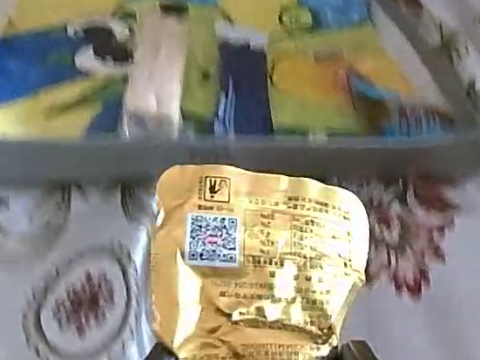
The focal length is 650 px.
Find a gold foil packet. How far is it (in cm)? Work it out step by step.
Position in the image: (256, 263)
Edge pixels: (154, 318), (340, 328)
Size in the image = √((340 − 154)² + (328 − 318)²) = 186 px
Actual size ≈ 4.3 cm
Depth = focal length × actual size ÷ size in the image = 650 × 4.3 ÷ 186 = 15.0 cm
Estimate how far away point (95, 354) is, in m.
0.293
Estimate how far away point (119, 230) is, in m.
0.352
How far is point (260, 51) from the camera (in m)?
0.491
